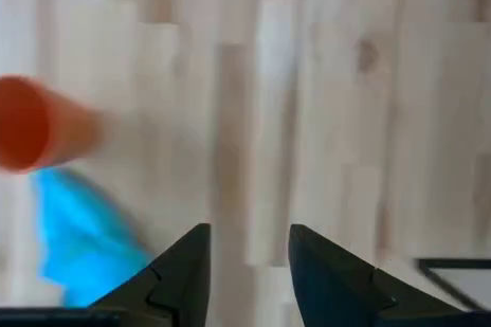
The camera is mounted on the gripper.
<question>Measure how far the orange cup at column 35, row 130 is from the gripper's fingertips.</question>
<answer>12.2 in</answer>
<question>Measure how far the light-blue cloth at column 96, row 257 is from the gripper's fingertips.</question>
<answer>10.6 in</answer>
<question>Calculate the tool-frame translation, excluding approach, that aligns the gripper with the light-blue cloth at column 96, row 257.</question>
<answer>5.3 in left, then 5.1 in down</answer>
